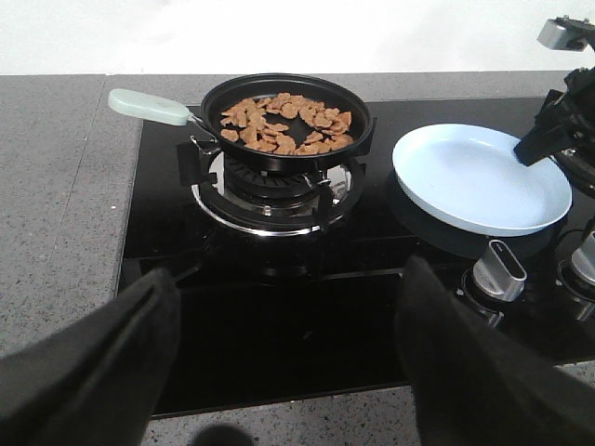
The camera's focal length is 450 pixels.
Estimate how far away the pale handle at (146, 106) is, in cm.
34.9
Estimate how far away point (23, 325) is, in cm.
34.5
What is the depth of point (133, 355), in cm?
8.8
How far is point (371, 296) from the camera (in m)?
0.382
